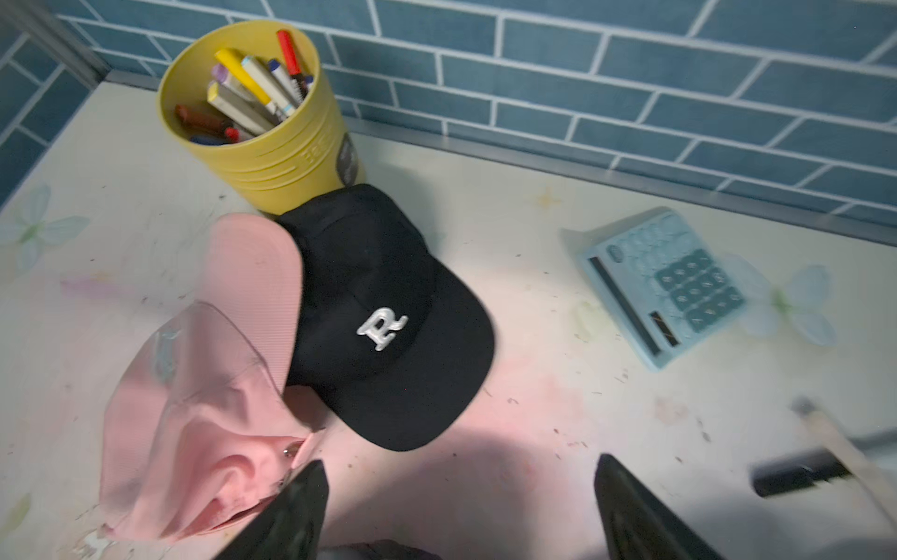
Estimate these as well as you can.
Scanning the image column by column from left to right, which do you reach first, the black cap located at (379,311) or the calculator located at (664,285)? The black cap
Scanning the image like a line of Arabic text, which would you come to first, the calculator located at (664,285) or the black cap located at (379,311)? The calculator
